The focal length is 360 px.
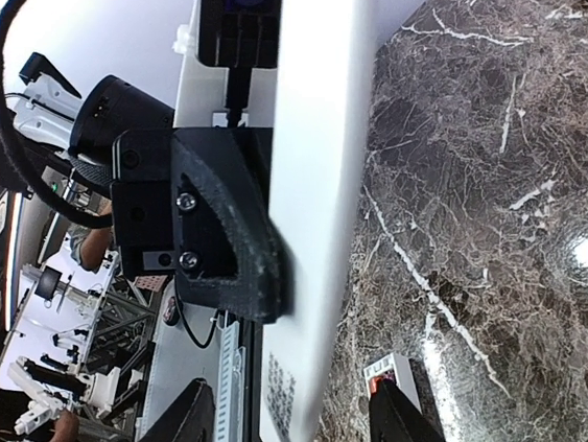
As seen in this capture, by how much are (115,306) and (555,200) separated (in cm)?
369.5

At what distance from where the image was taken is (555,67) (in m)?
0.23

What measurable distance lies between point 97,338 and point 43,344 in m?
0.58

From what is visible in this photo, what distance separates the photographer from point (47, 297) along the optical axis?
2.89 metres

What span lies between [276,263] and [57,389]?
3.737 ft

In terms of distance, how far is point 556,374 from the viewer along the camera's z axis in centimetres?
15.2

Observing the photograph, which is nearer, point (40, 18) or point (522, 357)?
point (522, 357)

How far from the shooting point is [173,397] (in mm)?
574

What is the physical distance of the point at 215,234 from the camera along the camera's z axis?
12.5 cm

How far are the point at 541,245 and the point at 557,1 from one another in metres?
0.26

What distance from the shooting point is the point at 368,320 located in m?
0.30

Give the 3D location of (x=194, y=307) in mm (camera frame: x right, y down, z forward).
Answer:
(-199, 174, 687)

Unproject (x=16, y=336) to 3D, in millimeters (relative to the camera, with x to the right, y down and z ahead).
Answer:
(-2608, 1103, 2546)

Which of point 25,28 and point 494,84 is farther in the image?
point 25,28

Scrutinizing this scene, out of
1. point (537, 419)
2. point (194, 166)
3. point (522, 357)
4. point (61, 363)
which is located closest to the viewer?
point (194, 166)

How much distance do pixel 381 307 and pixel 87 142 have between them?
25.8cm

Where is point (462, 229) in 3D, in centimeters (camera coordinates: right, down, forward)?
(13.2, 0.7, 26.1)

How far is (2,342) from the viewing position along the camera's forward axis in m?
2.73

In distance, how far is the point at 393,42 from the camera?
50.8 cm

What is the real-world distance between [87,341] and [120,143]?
3630 millimetres

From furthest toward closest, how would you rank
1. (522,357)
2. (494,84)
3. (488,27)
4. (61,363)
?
(61,363), (488,27), (494,84), (522,357)

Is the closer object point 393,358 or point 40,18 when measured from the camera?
point 393,358

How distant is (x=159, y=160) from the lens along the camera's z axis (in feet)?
0.42
